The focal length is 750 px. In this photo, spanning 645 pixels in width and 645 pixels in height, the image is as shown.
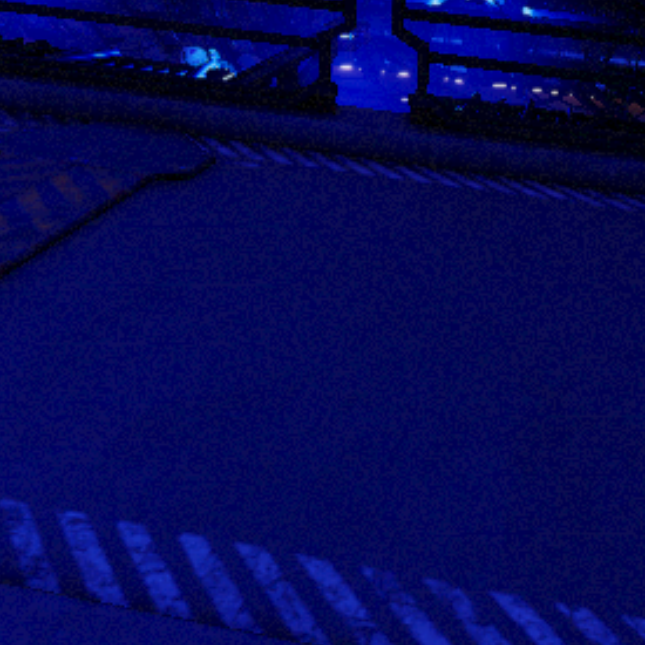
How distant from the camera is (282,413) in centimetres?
221

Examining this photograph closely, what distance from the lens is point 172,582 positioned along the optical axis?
64.4 inches

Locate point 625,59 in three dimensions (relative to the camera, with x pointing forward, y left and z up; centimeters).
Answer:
(1550, -610, 513)

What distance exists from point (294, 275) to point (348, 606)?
5.51ft

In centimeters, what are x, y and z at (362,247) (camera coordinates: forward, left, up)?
(329, -19, 29)

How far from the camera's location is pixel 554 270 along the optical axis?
10.2ft

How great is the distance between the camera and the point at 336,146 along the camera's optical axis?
442 cm

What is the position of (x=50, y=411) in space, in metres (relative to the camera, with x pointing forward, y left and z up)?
(2.23, 0.74, -0.27)

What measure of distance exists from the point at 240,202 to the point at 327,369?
1.51 m

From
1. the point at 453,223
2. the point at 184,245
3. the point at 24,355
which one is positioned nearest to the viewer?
the point at 24,355

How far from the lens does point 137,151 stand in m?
4.25

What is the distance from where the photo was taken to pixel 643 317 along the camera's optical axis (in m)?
2.73

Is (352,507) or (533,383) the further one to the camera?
(533,383)

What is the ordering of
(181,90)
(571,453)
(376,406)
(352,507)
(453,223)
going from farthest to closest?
(181,90), (453,223), (376,406), (571,453), (352,507)

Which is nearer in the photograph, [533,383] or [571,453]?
[571,453]

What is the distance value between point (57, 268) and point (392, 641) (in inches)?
83.3

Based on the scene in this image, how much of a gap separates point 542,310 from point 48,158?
2589 millimetres

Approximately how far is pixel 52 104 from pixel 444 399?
3.51m

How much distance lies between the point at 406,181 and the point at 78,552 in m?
2.80

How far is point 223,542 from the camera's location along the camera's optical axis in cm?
174

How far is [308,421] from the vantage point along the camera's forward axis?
2173 mm

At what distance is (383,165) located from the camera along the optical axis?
427cm

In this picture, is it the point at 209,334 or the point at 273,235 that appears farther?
the point at 273,235
